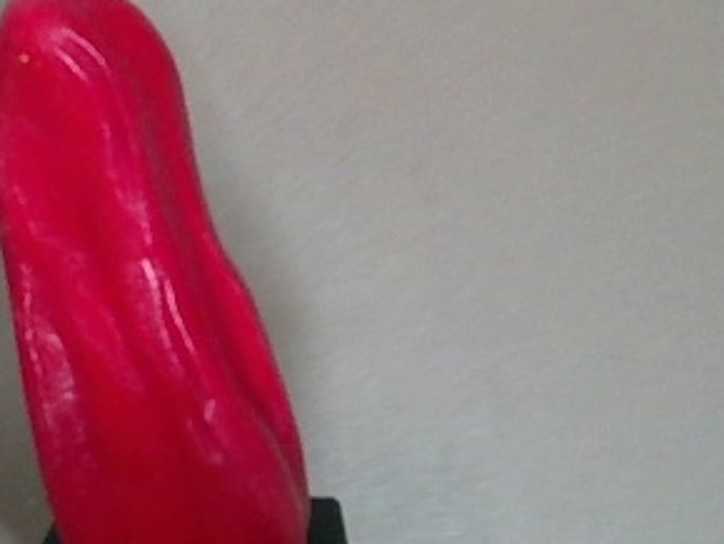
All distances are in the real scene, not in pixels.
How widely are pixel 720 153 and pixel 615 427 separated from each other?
0.181ft

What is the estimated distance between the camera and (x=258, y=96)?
16.2 centimetres

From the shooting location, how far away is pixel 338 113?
0.17m

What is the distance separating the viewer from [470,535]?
18.5 centimetres

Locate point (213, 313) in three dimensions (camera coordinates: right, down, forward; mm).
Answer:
(-19, 5, 122)

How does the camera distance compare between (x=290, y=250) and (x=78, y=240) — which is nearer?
(x=78, y=240)

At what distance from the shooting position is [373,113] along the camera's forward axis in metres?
0.17

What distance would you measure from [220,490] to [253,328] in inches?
0.86

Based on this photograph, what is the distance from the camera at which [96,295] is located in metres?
0.11

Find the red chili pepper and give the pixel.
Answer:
[158, 415]

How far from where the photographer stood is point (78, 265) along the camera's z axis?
113 mm

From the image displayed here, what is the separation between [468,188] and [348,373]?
39 mm

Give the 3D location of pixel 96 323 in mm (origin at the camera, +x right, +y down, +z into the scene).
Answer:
(-32, 6, 114)

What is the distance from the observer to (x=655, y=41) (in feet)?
0.59

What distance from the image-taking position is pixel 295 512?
0.13m

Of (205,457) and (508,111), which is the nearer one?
(205,457)

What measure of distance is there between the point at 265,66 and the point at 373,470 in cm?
7.5
